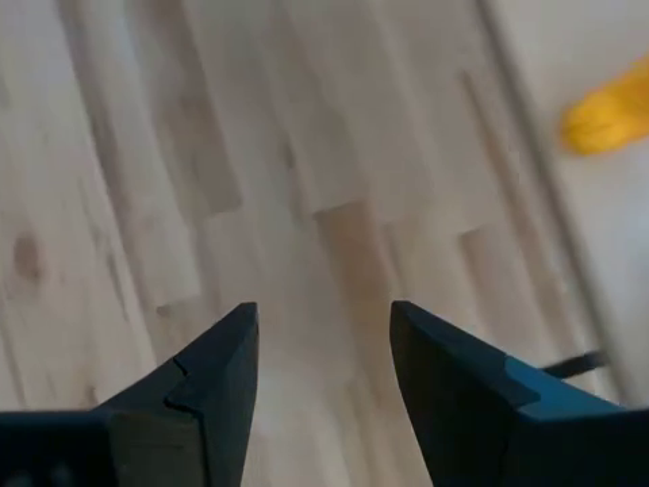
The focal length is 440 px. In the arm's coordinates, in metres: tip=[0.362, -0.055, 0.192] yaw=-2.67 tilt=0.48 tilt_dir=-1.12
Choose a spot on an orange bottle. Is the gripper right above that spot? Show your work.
Orange bottle: at (598, 119)
Spot straight below the gripper: (300, 306)
Offset right in the picture ≈ 0.209 m
Offset up in the picture ≈ 0.131 m
Picture right, in the arm's axes = (cos(yaw), sin(yaw)) = (cos(-2.67), sin(-2.67)) = (-0.891, -0.454)
Picture up, in the arm's axes = (-sin(yaw), cos(yaw)) = (0.454, -0.891)
Move = offset right × picture right + offset up × picture up = 0.209 × (-0.891, -0.454) + 0.131 × (0.454, -0.891) = (-0.127, -0.212) m
New position = tip + move = (0.362, -0.055) + (-0.127, -0.212) = (0.235, -0.267) m
Distance to move = √((-0.127)² + (-0.212)²) = 0.247 m
Lined up (within 0.02 m)? 0.247 ≥ 0.02, so no
